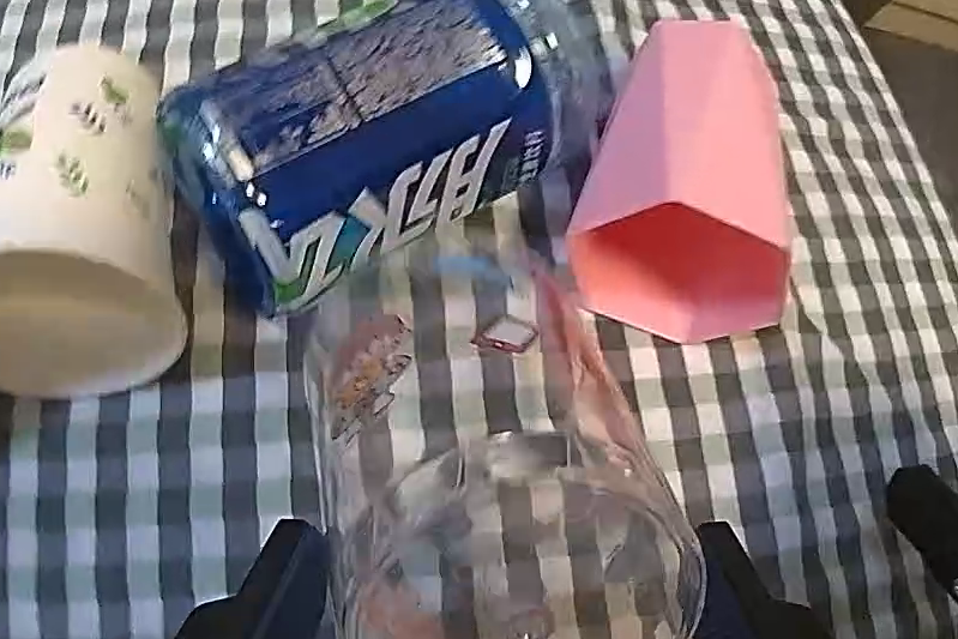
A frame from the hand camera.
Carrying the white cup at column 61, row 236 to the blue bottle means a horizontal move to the right in the frame.
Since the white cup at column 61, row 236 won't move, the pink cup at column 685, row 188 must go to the left in the image to meet it.
